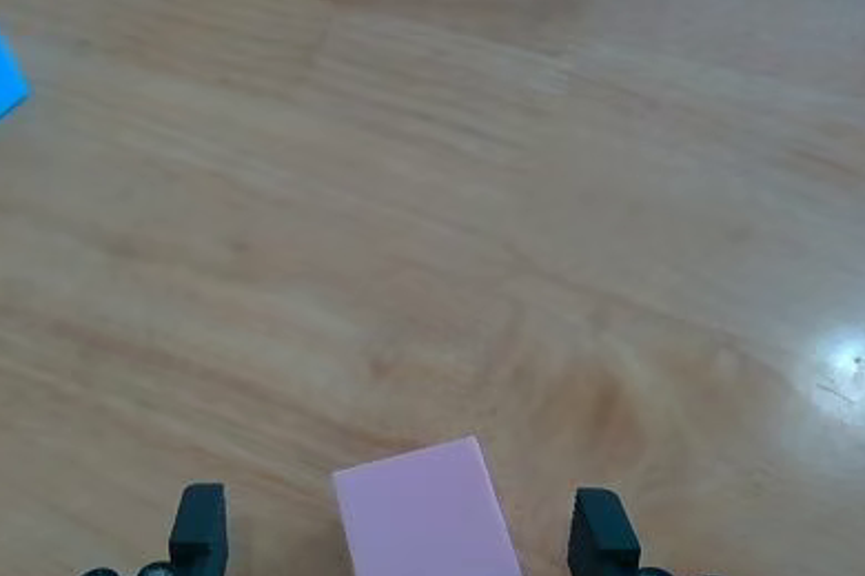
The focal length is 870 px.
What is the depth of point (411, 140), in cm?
25.3
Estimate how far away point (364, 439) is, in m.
0.208
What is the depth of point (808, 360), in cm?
21.0
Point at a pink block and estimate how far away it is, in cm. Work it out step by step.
Pixel: (426, 528)
Edge pixels: (349, 548), (500, 510)
Apparent size = sqrt((500 - 349)^2 + (548 - 510)^2) = 156 px
Real size: about 2.9 cm
Distance = focal length * real size / apparent size = 870 * 2.9 / 156 = 16.2 cm
